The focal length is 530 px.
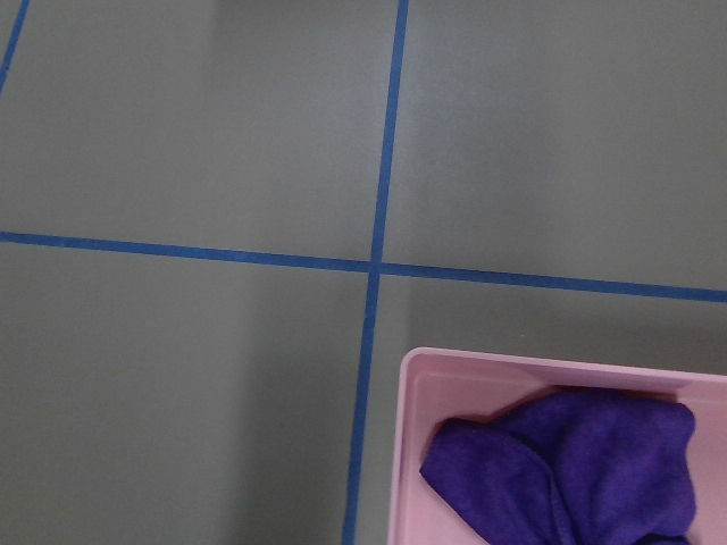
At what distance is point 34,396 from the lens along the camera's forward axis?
454 millimetres

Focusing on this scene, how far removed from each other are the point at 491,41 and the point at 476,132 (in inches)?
3.81

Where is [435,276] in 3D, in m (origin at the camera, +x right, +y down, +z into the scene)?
(0.061, 0.005, 0.451)

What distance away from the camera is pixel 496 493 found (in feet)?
1.289

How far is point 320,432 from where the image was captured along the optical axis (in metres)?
0.428

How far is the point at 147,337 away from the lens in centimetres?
45.8

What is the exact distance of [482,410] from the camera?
416mm

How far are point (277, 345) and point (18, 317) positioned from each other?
240mm

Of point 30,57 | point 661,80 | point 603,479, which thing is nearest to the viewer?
point 603,479

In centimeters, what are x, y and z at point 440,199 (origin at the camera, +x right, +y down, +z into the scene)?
(6.7, -6.4, 46.7)

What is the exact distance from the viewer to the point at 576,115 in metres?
0.476

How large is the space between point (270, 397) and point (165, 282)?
0.142 metres

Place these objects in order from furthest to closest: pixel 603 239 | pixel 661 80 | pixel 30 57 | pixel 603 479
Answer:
1. pixel 30 57
2. pixel 661 80
3. pixel 603 239
4. pixel 603 479

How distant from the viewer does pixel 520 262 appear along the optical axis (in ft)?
1.470

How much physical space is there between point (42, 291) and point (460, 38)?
0.456m

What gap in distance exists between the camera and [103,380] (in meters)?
0.452

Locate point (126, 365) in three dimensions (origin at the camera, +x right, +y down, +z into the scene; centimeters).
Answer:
(-20.6, 8.1, 45.4)

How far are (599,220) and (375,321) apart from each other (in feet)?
0.692

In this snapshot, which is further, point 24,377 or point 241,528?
point 24,377

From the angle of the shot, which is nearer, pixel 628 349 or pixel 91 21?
pixel 628 349

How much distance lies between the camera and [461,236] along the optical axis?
457mm

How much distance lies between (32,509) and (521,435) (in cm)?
40.3
